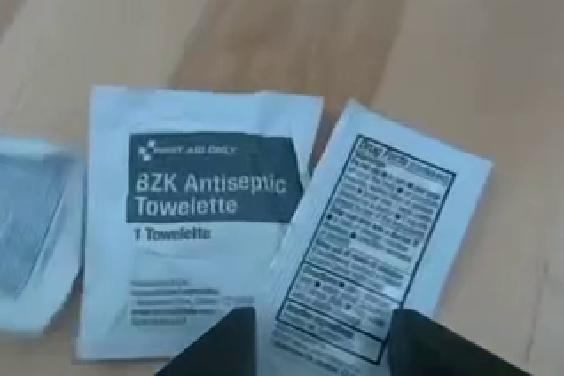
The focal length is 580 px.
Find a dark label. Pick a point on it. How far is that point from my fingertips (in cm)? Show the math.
Where the fingertips would meet: at (329, 331), depth ≈ 10.9 cm
Dark label: at (208, 176), depth ≈ 11.1 cm
Forward = object depth − fingertip depth = 11.1 − 10.9 = 0.2 cm
Right of the fingertips ≈ -2.3 cm
Down from the fingertips ≈ -2.9 cm
Total distance = √(forward² + right² + down²) = √(0.2² + (-2.3)² + (-2.9)²) = 3.7 cm
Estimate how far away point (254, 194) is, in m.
0.109
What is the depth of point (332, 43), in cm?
12.0
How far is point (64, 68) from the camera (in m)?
0.122
